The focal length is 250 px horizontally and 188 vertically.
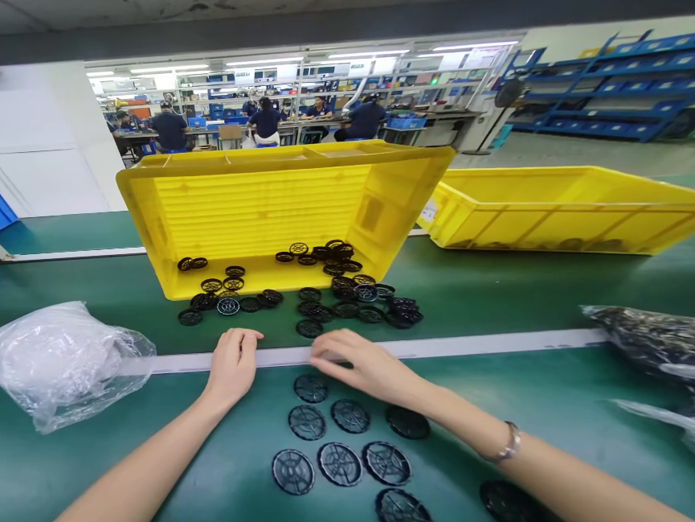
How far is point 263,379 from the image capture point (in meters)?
0.37

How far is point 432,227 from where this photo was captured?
923 mm

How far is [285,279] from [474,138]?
648.3cm

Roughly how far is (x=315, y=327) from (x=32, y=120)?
6.461ft

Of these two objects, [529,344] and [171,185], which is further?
[529,344]

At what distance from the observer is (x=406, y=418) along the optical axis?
386 mm

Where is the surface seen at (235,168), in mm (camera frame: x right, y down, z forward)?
(-141, -169, 322)

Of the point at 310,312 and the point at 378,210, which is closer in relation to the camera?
the point at 310,312

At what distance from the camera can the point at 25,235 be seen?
600 mm

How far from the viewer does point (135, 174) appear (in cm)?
25.8

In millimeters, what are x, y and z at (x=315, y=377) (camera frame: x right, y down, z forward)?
(-43, 231, 393)

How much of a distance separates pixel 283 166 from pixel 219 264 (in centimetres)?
35.8

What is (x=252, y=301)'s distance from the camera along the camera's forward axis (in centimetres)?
48.9

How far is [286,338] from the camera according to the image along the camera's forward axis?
0.45 m

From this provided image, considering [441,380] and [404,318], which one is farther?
[404,318]

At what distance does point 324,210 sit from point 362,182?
0.10 metres

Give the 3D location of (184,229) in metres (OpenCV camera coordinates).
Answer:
(-0.345, -0.101, 0.490)

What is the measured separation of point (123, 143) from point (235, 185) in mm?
4977

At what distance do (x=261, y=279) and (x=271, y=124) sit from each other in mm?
4030

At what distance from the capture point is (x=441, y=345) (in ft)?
1.73

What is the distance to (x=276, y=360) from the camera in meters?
0.38
